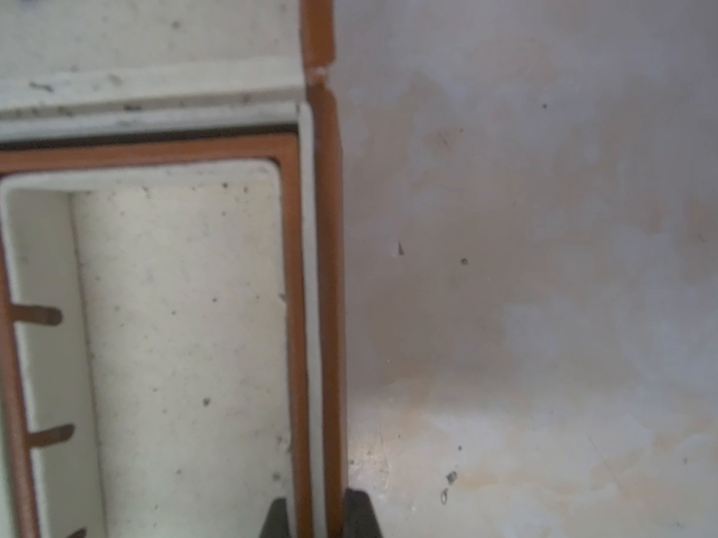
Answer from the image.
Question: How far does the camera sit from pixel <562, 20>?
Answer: Roughly 12.5 cm.

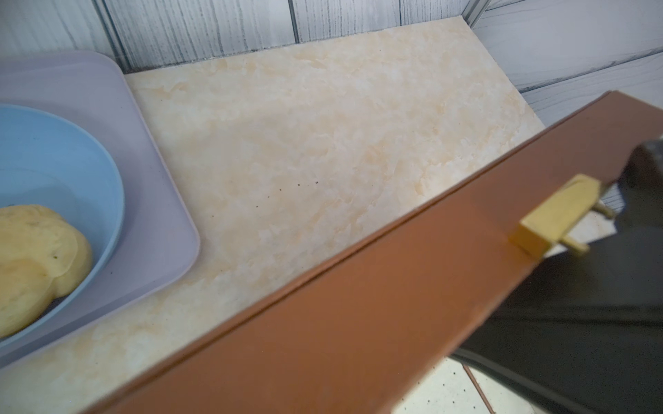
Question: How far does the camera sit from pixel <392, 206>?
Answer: Roughly 30.5 cm.

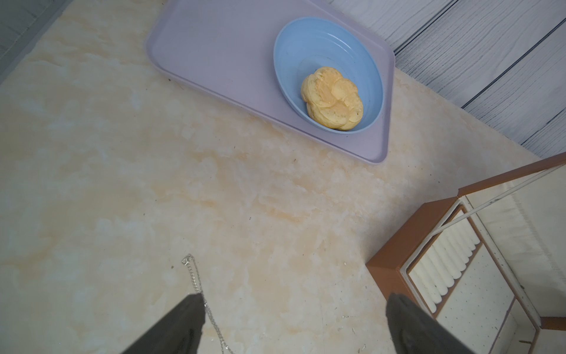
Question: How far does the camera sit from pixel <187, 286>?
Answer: Roughly 21.4 cm.

